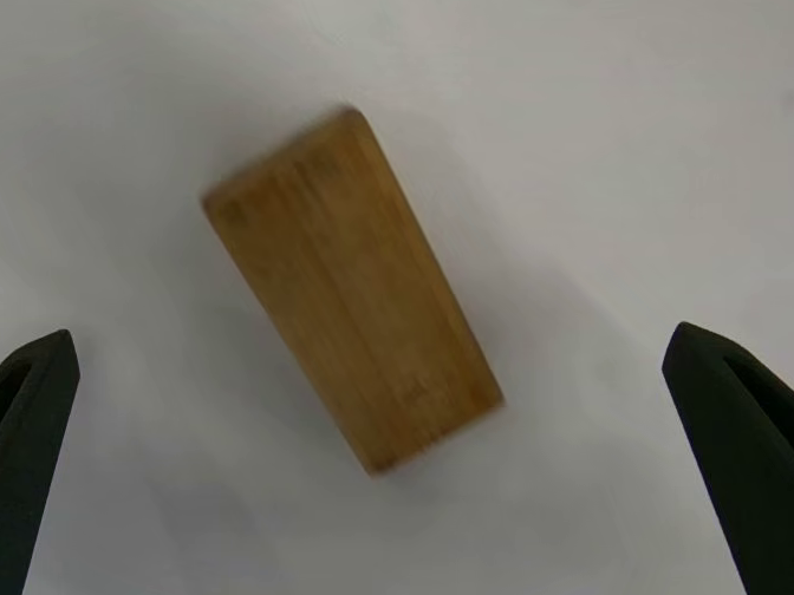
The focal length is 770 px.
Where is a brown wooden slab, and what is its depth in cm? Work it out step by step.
Pixel: (310, 215)
Endpoints: (283, 339), (430, 251)
Apparent size = sqrt((430 - 283)^2 + (339 - 251)^2) = 171 px
Actual size: about 3.3 cm
Depth = focal length * actual size / apparent size = 770 * 3.3 / 171 = 14.9 cm
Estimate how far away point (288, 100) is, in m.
0.155
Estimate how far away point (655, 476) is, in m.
0.206
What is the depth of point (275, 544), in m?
0.194
